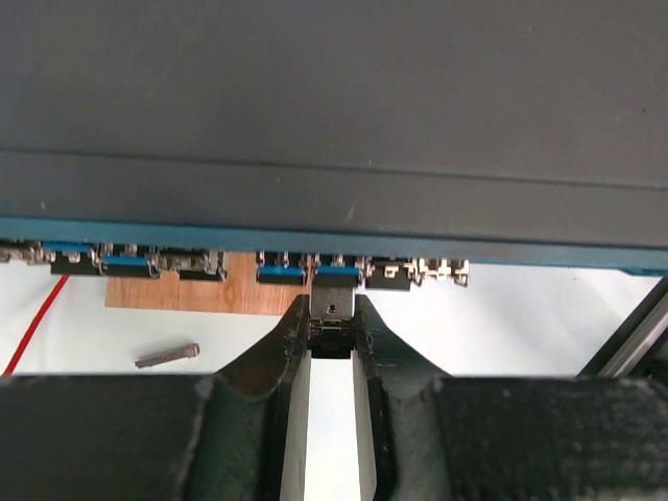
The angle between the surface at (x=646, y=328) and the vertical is 79°.
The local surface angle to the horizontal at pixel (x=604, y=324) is 0°.
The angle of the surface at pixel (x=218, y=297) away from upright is 88°.
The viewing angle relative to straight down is 7°.
